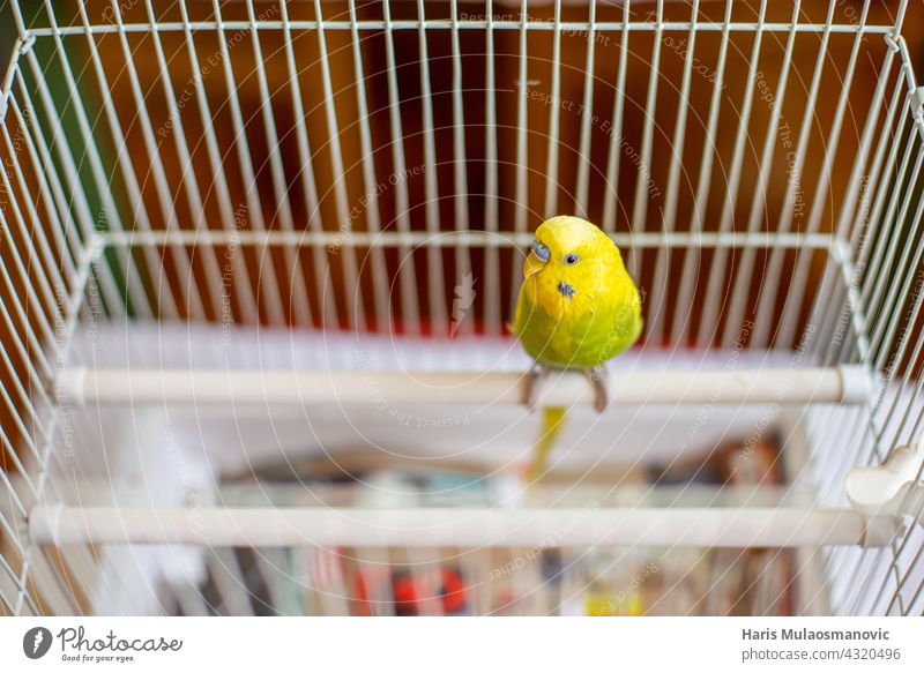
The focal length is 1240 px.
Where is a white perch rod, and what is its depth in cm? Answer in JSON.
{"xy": [459, 526], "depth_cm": 51.0}
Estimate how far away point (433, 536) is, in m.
0.51
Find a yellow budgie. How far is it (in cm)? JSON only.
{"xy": [574, 311], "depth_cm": 48.5}
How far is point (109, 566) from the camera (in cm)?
67.9
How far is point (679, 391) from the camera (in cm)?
52.6
